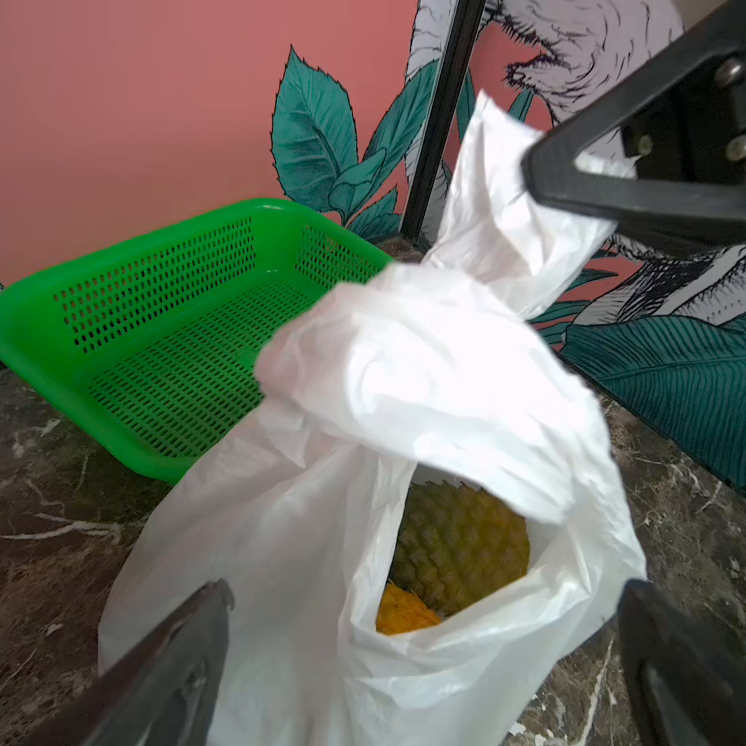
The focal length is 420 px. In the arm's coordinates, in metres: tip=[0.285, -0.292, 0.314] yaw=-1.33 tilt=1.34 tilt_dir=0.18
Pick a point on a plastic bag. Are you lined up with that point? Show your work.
Plastic bag: at (413, 374)
Spot straight below the gripper: (361, 696)
Error right in the image ≈ -0.014 m, after correcting for the viewing angle (in raw pixels, the point is right of the landing spot)
Error up in the image ≈ 0.011 m
Image right, in the arm's axes = (cos(yaw), sin(yaw)) = (cos(-1.33), sin(-1.33)) = (0.238, -0.971)
Image up, in the arm's axes = (-sin(yaw), cos(yaw)) = (0.971, 0.238)
Move = error right × image right + error up × image up = -0.014 × (0.238, -0.971) + 0.011 × (0.971, 0.238) = (0.007, 0.016) m
Target = tip + move = (0.285, -0.292) + (0.007, 0.016) = (0.292, -0.276) m
Length of the move = √(0.007² + 0.016²) = 0.017 m
Lined up (within 0.02 m)? 0.017 < 0.02, so yes
